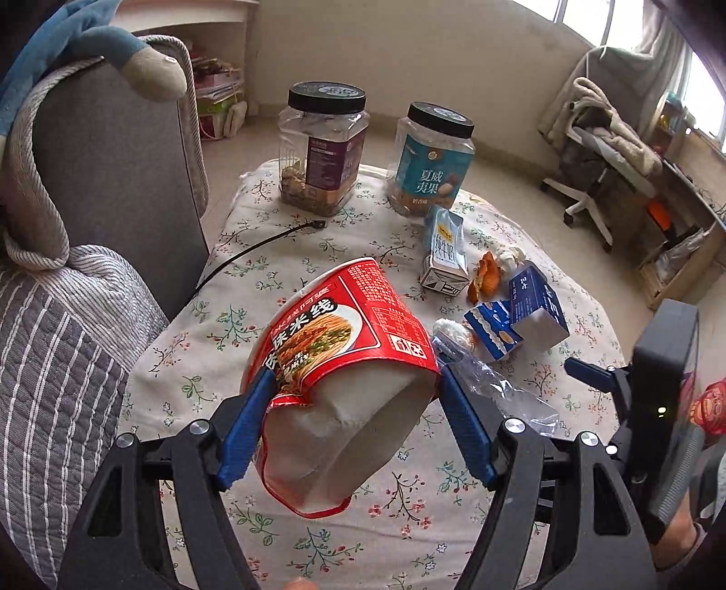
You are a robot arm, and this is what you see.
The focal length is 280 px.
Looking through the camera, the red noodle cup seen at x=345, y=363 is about 9 cm away.
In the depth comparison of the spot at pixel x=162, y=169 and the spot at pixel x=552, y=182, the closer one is the spot at pixel x=162, y=169.
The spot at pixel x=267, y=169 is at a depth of 42 cm.
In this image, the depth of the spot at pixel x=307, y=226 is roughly 33 cm.
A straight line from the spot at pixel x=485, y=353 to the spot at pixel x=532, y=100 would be 166 cm long.
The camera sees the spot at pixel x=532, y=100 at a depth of 104 cm.
